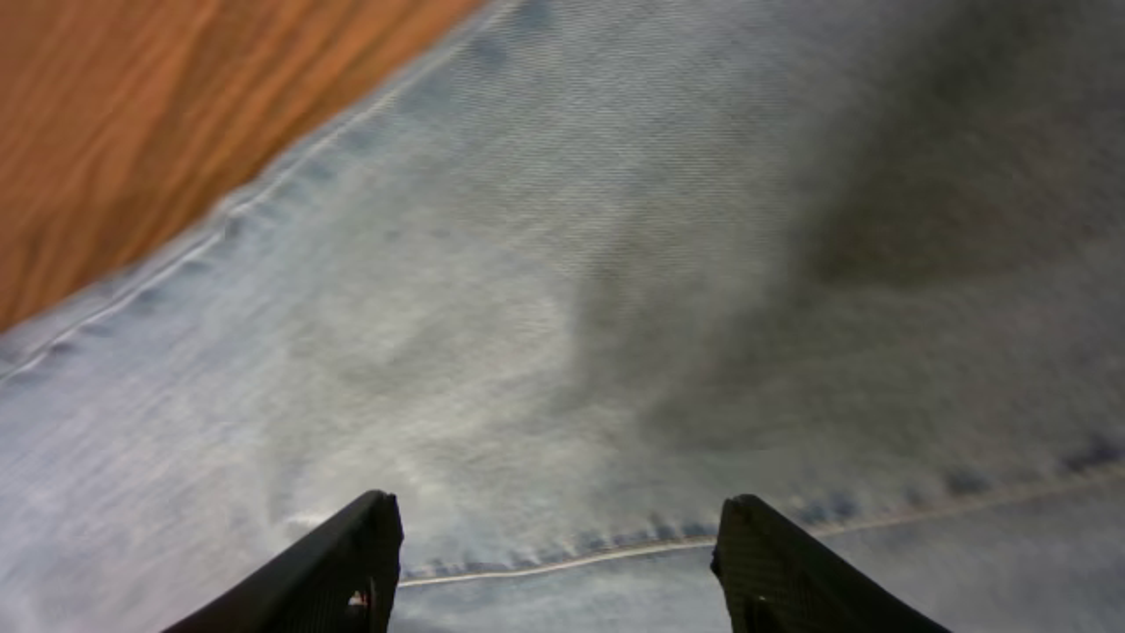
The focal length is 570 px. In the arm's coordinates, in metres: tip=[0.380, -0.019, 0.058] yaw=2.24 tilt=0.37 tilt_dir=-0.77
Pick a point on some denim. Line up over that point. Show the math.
Denim: at (686, 261)
Where the gripper would land: (650, 337)
Offset right in the image ≈ 0.007 m
Offset up in the image ≈ 0.023 m
Image right, in the arm's axes = (cos(yaw), sin(yaw)) = (cos(2.24), sin(2.24)) = (-0.620, 0.784)
Image up, in the arm's axes = (-sin(yaw), cos(yaw)) = (-0.784, -0.620)
Move = offset right * image right + offset up * image up = 0.007 * (-0.620, 0.784) + 0.023 * (-0.784, -0.620) = (-0.022, -0.009) m
Target = tip + move = (0.380, -0.019) + (-0.022, -0.009) = (0.358, -0.028) m
Distance to move = sqrt((-0.022)^2 + (-0.009)^2) = 0.024 m
Lined up before moving (within 0.02 m)? 0.024 >= 0.02, so no
